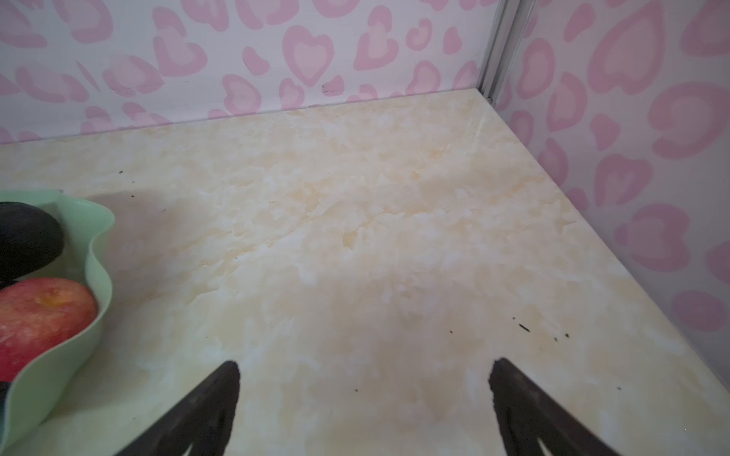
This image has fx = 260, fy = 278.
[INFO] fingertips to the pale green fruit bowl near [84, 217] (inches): 9.7
